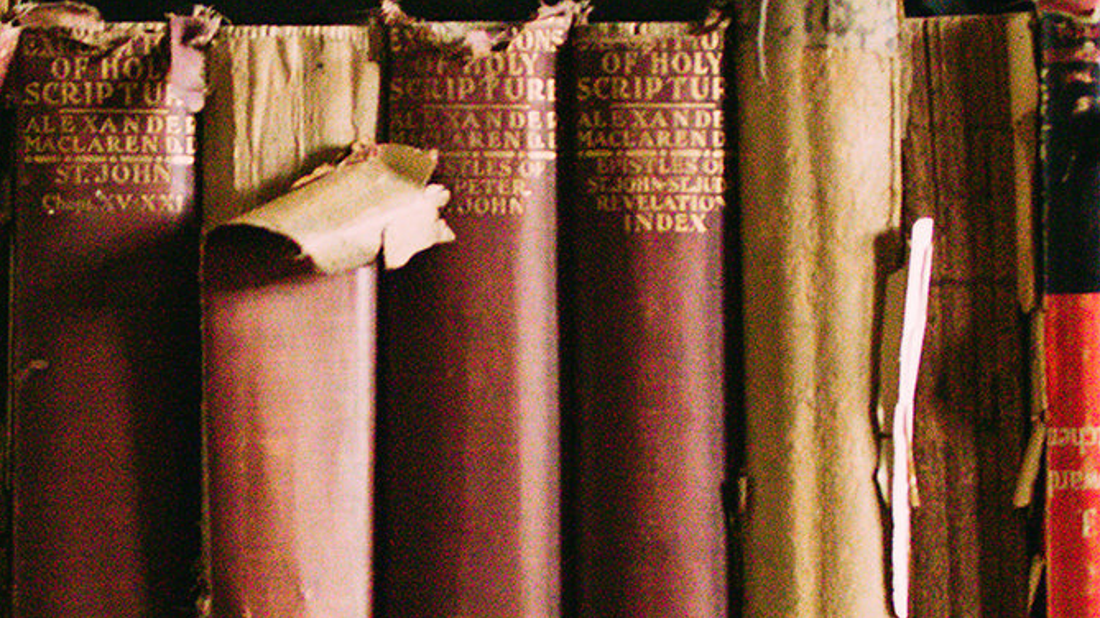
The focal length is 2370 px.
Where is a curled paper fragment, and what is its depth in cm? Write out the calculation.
Position in the image: (359, 209)
Edges: (219, 227), (451, 193)
Size in pixels = √((451 - 219)² + (227 - 193)²) = 234 px
Physical size ≈ 5.8 cm
Distance from the camera = focal length × physical size / size in pixels = 2370 × 5.8 / 234 = 58.7 cm
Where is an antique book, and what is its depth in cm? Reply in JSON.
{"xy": [819, 410], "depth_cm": 60.1}
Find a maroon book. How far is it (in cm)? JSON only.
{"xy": [471, 454], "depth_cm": 59.9}
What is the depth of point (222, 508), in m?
0.593
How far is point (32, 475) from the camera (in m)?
0.604
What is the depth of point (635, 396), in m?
0.605
